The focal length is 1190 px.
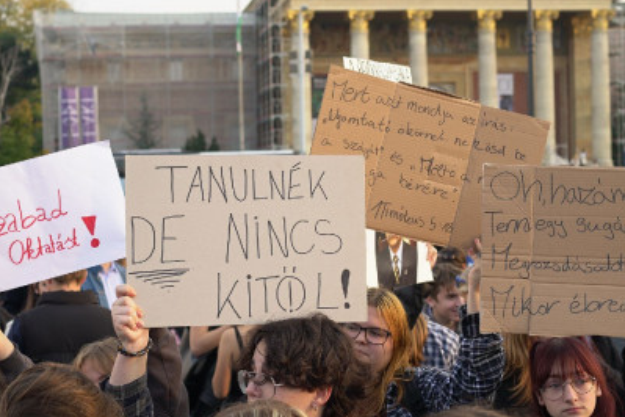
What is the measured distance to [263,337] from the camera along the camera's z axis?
11.1ft

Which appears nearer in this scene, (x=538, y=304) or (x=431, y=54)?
(x=538, y=304)

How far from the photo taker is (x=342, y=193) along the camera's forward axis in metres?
3.95

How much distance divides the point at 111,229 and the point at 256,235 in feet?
3.21

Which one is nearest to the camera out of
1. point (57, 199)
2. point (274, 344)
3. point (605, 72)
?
point (274, 344)

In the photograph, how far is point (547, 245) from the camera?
3.66m

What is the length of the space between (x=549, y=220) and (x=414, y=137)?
144 cm

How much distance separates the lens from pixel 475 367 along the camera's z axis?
3731 millimetres

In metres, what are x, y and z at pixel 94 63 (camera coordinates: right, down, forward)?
(-10.22, -6.80, 55.78)

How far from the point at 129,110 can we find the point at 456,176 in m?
52.7

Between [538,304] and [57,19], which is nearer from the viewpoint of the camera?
[538,304]

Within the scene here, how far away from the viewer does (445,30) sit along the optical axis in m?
56.8

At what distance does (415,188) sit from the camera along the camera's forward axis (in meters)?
5.03

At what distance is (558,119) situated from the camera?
58.2 meters

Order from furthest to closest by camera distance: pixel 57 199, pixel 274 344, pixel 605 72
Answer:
pixel 605 72, pixel 57 199, pixel 274 344

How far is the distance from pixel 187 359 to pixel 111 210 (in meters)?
3.59

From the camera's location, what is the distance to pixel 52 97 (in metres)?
55.9

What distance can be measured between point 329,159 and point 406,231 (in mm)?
1117

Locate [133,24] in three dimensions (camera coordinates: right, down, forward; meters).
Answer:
(-8.63, -8.89, 57.39)

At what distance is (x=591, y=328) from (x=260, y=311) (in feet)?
3.40

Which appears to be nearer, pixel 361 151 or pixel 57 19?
pixel 361 151

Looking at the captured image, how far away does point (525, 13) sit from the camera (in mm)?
55530

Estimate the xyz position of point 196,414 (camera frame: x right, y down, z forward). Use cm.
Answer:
(-52, 93, 538)
